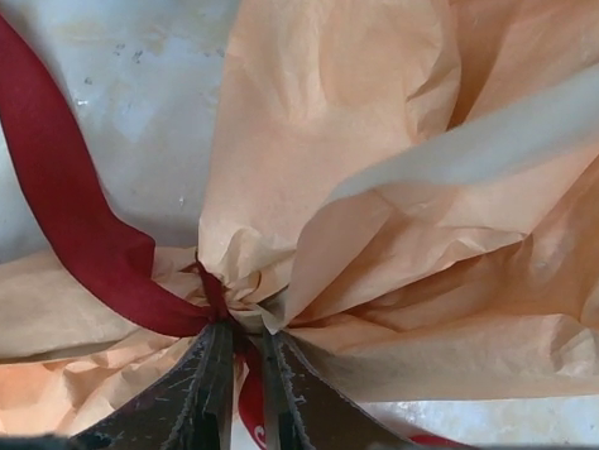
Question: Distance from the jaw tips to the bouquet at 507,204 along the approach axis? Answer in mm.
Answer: 24 millimeters.

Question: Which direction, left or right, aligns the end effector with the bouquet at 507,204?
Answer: Right.

